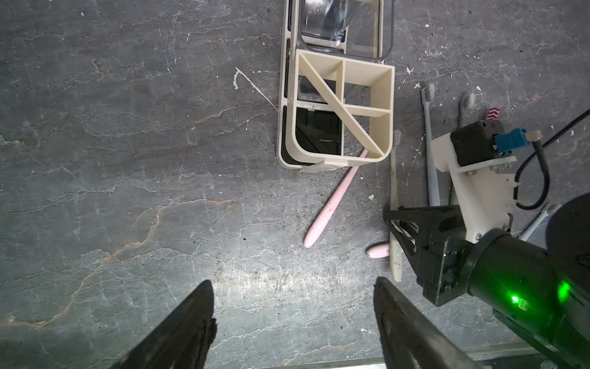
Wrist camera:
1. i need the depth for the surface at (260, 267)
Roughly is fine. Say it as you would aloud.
Twenty-five centimetres.
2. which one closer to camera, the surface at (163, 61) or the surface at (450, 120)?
The surface at (163, 61).
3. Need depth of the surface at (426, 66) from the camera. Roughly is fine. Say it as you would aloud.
Thirty-one centimetres.
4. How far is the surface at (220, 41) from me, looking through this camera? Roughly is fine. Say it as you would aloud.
Twenty-five centimetres.
